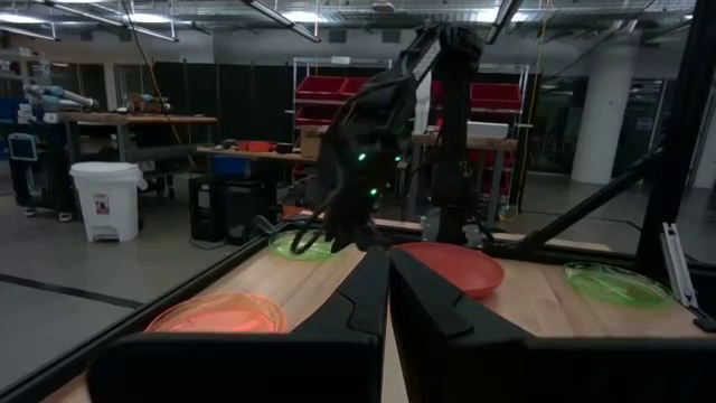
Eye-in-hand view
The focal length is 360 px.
<question>How far is it, along the gripper's heading, from the fingertips to the translucent orange plate at pixel x=229, y=312, in mm?</question>
<answer>288</answer>
<question>Which way should I jog the tool to line it up with the translucent orange plate at pixel x=229, y=312, left or right?</question>
<answer>left</answer>
<question>To point directly at the translucent orange plate at pixel x=229, y=312, which way does the arm need to shift in the wrist camera view, upward or downward?</question>
<answer>down</answer>
